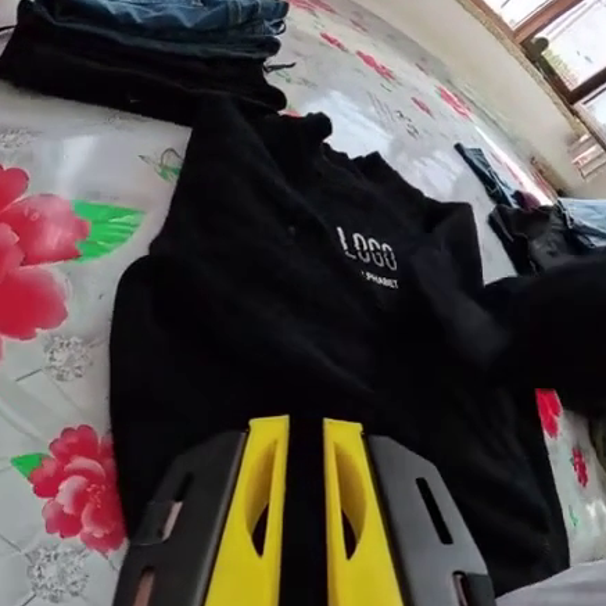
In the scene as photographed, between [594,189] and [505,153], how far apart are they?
48.21 inches

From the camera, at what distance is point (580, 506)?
0.619 meters

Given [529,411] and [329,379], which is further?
[529,411]

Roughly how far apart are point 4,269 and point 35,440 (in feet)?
0.510

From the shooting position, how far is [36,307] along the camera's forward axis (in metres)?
0.289

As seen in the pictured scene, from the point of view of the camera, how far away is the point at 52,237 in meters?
0.330

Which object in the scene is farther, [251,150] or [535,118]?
[535,118]

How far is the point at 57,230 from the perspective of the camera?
0.338 m

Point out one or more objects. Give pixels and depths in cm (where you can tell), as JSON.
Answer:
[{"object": "black hoodie", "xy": [309, 301], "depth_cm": 41.7}, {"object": "black garment", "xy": [128, 75]}]

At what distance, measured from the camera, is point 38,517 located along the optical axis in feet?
0.665

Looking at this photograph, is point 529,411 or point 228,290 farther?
point 529,411

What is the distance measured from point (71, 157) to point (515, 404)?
2.325ft

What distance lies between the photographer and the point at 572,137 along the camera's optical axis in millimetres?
2409

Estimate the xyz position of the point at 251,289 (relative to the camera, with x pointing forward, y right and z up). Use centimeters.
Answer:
(37.5, -4.8, 1.4)

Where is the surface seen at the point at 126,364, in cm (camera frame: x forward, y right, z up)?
(28.6, -13.8, -4.1)

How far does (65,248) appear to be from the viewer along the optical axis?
0.332 m

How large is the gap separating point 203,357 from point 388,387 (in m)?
0.206

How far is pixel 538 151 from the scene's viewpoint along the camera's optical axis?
8.351ft
